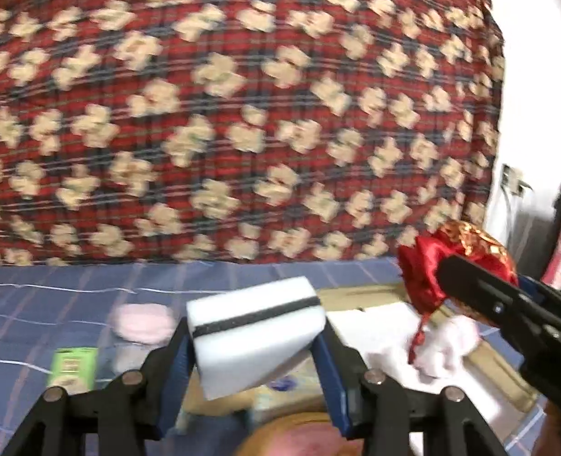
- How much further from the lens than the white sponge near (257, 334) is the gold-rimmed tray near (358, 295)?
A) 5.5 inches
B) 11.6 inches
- B)
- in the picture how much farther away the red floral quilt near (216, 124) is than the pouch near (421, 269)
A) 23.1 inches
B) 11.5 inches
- B)
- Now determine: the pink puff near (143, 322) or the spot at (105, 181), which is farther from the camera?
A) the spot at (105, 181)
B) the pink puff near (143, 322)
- A)
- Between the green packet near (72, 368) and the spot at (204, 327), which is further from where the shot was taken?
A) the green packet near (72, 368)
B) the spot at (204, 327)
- A)
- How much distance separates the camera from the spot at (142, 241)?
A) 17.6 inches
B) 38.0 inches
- A)
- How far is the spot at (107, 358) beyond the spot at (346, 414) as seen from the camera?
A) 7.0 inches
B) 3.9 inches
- A)
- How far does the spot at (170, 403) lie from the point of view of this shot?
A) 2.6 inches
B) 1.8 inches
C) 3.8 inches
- A)
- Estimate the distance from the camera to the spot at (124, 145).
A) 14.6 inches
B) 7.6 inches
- A)
